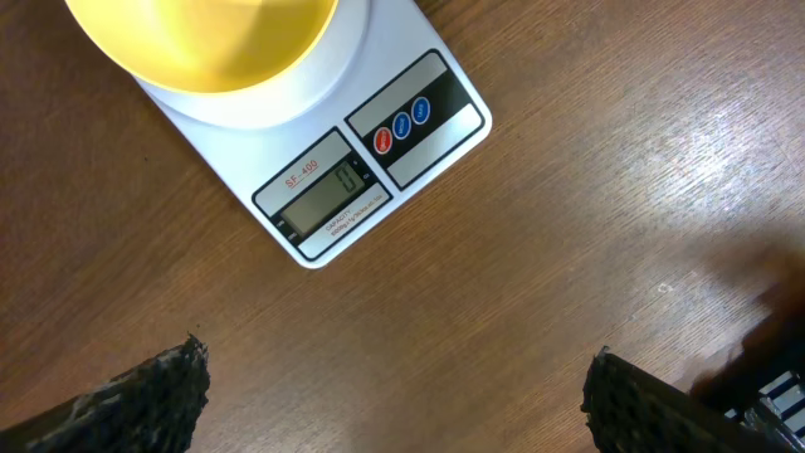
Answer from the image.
vertical fingertip jog to the pale-yellow bowl at (199, 45) in wrist frame ... 64 millimeters up
remaining fingertip advance to the display at (340, 184) ... 166 millimeters
end-effector offset to the white scale at (325, 151) ... 46 millimeters to the left, 5 millimeters up, 168 millimeters forward
estimated depth of the pale-yellow bowl at (199, 45) ... 212 millimeters
L/R of the display at (340, 184) w.r.t. gripper ... left
side offset from the fingertips to the pale-yellow bowl at (199, 45) ... 106 millimeters to the left
